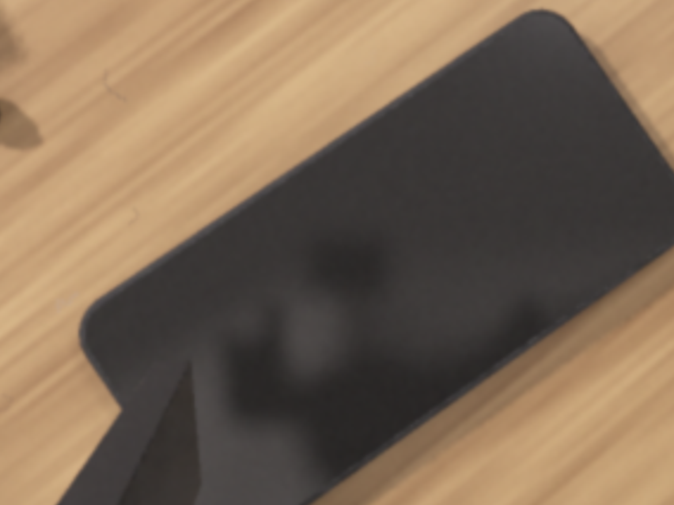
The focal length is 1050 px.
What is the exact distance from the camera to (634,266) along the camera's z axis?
0.259 meters

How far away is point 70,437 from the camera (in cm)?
26.9

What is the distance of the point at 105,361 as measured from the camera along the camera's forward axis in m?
0.261

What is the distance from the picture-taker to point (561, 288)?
259 mm

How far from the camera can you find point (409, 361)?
0.260 m

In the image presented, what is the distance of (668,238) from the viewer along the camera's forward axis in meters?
0.259

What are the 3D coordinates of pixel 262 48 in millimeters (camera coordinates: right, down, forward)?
(-19, -52, 269)

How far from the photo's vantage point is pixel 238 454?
0.853 ft

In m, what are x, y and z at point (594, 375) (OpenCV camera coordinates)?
(0.066, 0.032, 0.267)

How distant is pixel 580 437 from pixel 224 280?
0.323 feet

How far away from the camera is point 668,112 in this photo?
0.268m

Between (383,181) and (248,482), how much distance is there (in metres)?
0.080

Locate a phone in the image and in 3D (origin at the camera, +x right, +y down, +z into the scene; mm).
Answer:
(395, 271), at (14, 5, 260)
